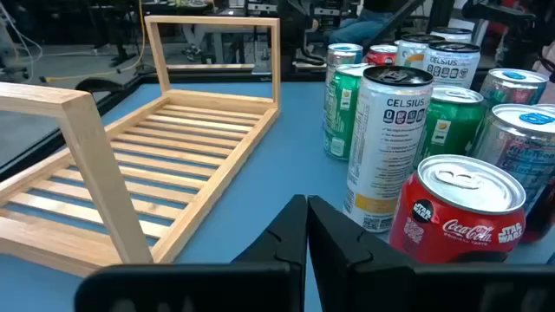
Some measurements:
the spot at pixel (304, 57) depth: 76.1 centimetres
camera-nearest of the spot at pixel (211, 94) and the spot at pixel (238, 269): the spot at pixel (238, 269)
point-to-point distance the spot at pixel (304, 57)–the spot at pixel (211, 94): 31.5 centimetres
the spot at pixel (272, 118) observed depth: 50.1 centimetres
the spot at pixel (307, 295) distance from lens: 22.4 centimetres
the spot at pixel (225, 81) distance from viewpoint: 75.8 centimetres
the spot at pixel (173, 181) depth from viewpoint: 35.7 centimetres
